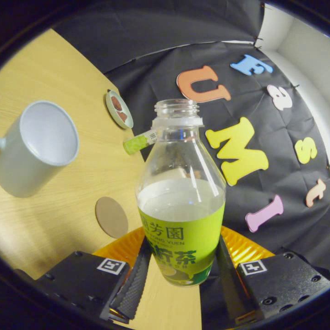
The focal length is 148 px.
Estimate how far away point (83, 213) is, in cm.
19.3
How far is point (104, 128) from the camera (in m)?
0.417
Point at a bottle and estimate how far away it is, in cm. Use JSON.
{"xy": [181, 192], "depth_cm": 8.5}
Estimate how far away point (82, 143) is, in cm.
27.9
